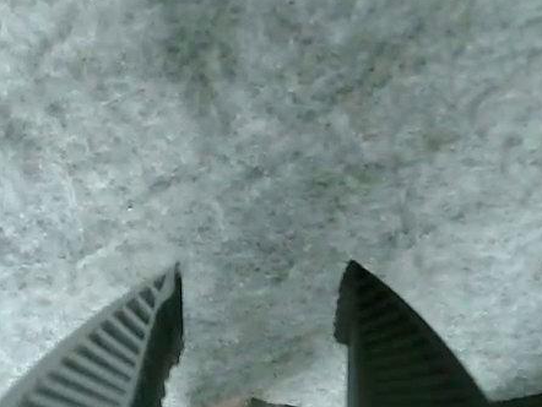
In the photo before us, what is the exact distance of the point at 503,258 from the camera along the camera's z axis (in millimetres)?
187

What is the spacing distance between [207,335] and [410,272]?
0.243 ft

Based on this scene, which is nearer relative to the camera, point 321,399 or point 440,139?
point 440,139

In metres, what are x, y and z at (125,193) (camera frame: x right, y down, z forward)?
(-0.040, -0.003, 0.151)

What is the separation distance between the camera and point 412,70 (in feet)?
0.443

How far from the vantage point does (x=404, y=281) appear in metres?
0.190

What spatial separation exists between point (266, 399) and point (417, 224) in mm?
109

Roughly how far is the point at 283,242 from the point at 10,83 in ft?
0.291

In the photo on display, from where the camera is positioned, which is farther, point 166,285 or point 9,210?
point 9,210

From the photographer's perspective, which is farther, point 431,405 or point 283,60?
point 283,60

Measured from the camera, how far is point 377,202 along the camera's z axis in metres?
0.164

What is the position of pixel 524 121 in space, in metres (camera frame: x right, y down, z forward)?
(0.066, -0.021, 0.149)

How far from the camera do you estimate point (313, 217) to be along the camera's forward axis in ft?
0.542

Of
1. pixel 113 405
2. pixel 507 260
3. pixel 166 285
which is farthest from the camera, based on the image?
pixel 507 260

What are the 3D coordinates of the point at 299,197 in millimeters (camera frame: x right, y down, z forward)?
(8, -2, 159)

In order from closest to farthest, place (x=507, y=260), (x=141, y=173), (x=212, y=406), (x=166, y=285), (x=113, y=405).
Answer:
(x=113, y=405), (x=166, y=285), (x=141, y=173), (x=507, y=260), (x=212, y=406)

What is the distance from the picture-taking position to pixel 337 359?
0.220 metres

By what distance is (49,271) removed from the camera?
0.169 metres

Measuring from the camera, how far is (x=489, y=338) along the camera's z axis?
8.68 inches

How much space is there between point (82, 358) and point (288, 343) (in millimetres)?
125

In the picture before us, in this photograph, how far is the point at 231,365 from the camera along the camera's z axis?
0.705ft

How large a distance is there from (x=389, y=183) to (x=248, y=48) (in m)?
0.059
